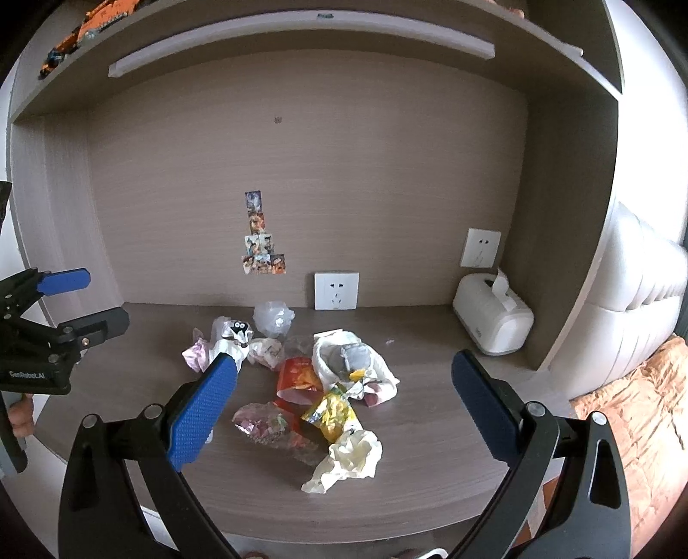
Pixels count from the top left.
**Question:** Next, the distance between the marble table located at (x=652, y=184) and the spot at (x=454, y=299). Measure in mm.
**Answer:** No marble table in view, so I can't say.

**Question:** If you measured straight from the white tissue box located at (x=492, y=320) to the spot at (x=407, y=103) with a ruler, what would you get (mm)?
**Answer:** 395 mm or so.

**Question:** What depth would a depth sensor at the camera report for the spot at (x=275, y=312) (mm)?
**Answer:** The camera is 420 mm from the spot at (x=275, y=312).

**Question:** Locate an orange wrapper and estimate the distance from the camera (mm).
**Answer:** (x=298, y=379), 331 mm

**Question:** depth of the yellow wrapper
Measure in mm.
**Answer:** The depth is 297 mm.

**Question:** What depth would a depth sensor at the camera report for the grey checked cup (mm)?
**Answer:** There isn't a grey checked cup in this view.

